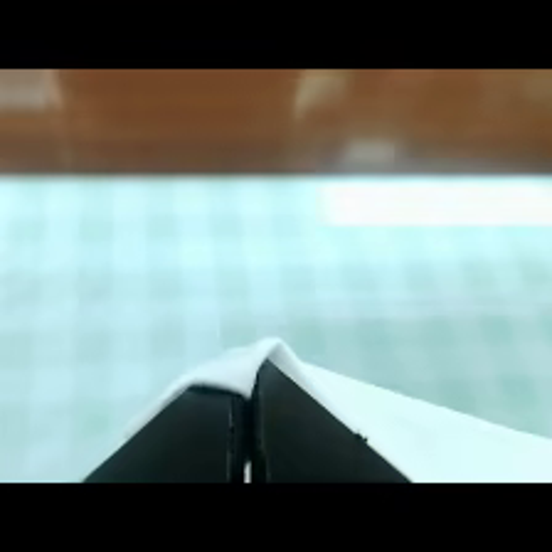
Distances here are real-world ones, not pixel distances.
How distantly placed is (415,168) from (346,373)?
319 millimetres

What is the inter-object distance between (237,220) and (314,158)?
14.4 centimetres

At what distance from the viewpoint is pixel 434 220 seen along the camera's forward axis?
76.4 cm

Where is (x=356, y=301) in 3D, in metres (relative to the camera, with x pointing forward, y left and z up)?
(0.691, -0.115, -0.019)

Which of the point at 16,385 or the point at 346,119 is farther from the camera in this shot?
the point at 346,119

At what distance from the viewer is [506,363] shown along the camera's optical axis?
677mm

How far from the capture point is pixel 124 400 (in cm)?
59.0

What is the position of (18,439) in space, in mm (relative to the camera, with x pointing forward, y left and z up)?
(562, 226, -147)

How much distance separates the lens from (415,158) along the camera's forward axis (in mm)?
807

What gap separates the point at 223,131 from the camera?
29.45 inches

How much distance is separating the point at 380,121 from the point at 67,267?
1.410 feet

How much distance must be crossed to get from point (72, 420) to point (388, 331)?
353 mm

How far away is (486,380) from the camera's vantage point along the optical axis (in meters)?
0.66

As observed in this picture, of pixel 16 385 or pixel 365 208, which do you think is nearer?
pixel 16 385

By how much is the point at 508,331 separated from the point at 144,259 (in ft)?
1.43

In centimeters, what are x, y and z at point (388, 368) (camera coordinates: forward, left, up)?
(65.6, -14.5, -9.2)

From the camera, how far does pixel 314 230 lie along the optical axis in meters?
0.73

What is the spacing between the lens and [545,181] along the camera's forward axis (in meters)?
0.81

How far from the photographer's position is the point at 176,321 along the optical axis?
64.8 cm

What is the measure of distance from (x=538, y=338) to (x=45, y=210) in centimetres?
59.7

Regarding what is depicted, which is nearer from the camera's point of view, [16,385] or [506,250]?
[16,385]
